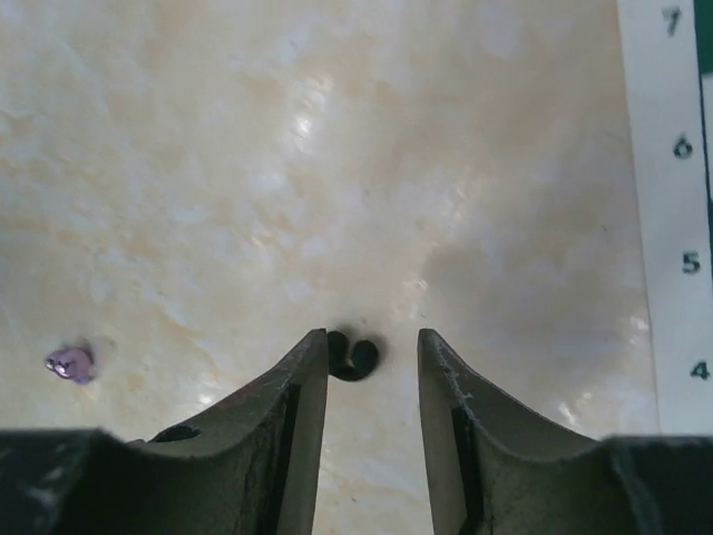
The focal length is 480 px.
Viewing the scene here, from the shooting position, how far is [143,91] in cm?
23.3

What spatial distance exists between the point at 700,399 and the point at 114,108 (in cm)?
28.0

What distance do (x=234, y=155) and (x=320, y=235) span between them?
5.4 centimetres

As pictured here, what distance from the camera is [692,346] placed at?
0.505 ft

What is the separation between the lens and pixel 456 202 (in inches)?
7.07

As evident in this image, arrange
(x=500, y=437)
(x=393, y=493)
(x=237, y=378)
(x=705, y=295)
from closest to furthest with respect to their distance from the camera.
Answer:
(x=500, y=437)
(x=705, y=295)
(x=393, y=493)
(x=237, y=378)

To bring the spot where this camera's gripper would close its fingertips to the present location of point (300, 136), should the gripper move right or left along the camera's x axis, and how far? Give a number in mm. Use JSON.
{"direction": "left", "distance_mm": 28}

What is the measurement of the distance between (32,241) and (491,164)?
0.27 meters

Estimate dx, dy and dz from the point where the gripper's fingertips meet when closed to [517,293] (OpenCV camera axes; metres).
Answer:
(0.055, -0.012, 0.028)

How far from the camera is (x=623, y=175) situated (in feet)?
0.51

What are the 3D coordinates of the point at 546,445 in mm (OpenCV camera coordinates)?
(26, 24, 64)

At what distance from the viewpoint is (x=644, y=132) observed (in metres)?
0.15

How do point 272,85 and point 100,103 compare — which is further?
point 100,103

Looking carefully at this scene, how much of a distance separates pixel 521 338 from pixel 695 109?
3.71 inches

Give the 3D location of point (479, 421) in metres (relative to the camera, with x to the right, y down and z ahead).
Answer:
(0.020, 0.025, 0.076)

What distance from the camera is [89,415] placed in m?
0.30

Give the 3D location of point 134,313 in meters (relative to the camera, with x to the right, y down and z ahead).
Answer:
(-0.120, 0.025, 0.267)

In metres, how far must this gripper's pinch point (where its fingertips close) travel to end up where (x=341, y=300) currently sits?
0.06

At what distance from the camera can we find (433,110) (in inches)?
6.95

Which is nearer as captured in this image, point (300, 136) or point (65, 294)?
point (300, 136)

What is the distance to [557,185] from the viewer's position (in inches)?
6.43

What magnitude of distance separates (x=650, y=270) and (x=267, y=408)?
0.447 ft

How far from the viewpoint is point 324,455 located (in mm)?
231

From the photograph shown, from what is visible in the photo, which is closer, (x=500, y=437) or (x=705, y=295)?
(x=500, y=437)

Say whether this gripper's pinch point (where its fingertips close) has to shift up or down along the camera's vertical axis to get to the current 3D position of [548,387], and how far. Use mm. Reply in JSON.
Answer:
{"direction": "down", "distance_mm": 24}

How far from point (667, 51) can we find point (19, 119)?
0.31 m

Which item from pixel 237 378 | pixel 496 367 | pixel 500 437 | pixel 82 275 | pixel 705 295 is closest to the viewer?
pixel 500 437
